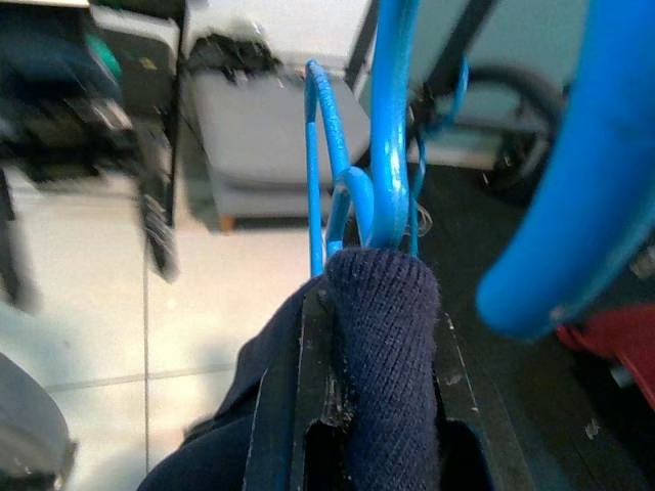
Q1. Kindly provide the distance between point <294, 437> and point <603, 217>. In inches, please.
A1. 2.6

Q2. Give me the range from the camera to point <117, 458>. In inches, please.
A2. 31.3

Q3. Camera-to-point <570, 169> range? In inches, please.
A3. 3.1

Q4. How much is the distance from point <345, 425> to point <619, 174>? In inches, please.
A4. 2.6

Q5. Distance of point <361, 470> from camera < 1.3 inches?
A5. No

